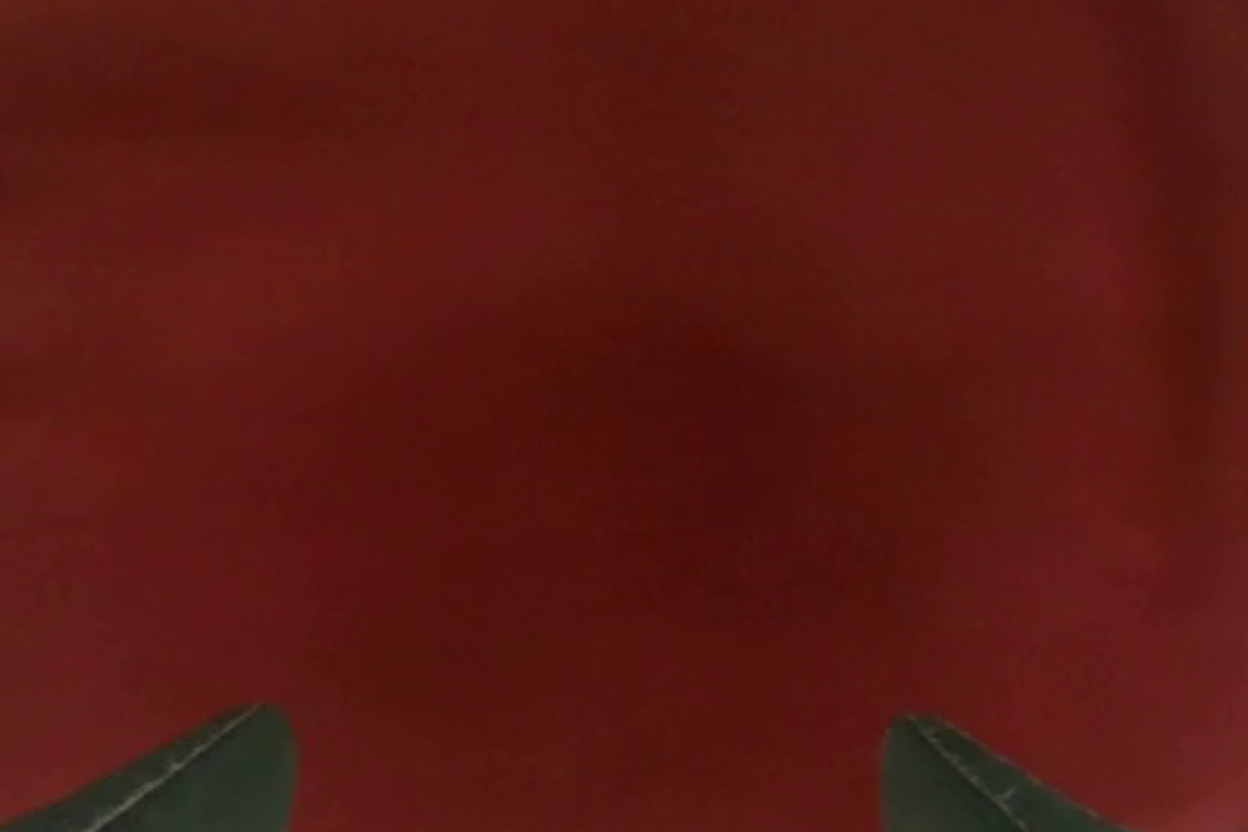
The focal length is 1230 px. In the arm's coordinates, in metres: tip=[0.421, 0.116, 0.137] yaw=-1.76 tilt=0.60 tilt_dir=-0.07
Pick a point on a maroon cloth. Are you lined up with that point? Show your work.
Maroon cloth: pixel (595, 314)
Where the gripper would land, going straight down: (634, 569)
Gap right in the image ≈ -0.007 m
Gap up in the image ≈ 0.046 m
Image right, in the arm's axes = (cos(yaw), sin(yaw)) = (cos(-1.76), sin(-1.76)) = (-0.188, -0.982)
Image up, in the arm's axes = (-sin(yaw), cos(yaw)) = (0.982, -0.188)
Move = gap right × image right + gap up × image up = -0.007 × (-0.188, -0.982) + 0.046 × (0.982, -0.188) = (0.046, -0.002) m
Target = tip + move = (0.421, 0.116) + (0.046, -0.002) = (0.467, 0.114) m
Distance to move = √(0.046² + (-0.002)²) = 0.046 m
Lined up (within 0.02 m)? 0.046 ≥ 0.02, so no
